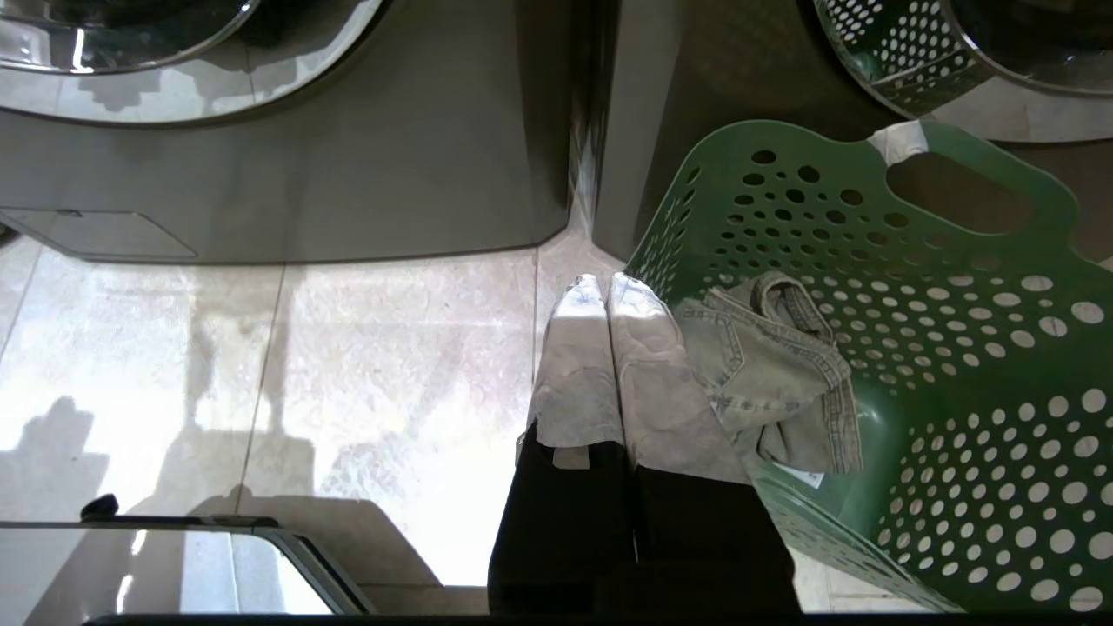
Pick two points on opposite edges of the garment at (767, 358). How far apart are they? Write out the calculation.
Physical span ≈ 21.8 cm
Endpoints: (733, 288), (822, 471)
Span in the image = √((822 − 733)² + (471 − 288)²) = 203 px
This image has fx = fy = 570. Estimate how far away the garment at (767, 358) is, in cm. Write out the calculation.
Distance from the camera = focal length × physical span ÷ span in the image = 570 × 21.8 ÷ 203 = 61.2 cm
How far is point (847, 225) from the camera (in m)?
0.505
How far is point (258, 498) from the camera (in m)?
0.647
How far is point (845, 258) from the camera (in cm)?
54.0
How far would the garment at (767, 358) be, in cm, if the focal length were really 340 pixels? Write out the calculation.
Distance from the camera = focal length × physical span ÷ span in the image = 340 × 21.8 ÷ 203 = 36.5 cm
